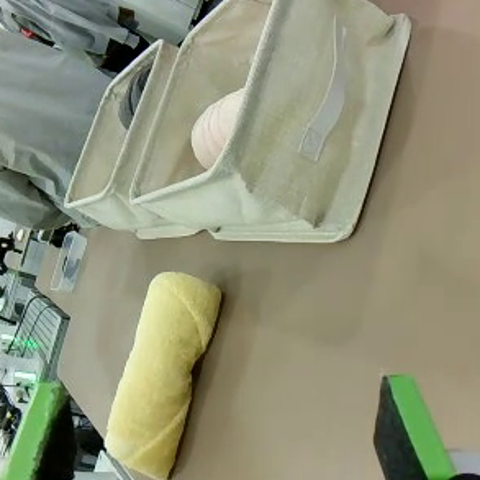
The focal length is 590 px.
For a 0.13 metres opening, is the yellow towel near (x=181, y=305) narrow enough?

Yes.

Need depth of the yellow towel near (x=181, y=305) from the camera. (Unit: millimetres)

607 millimetres.

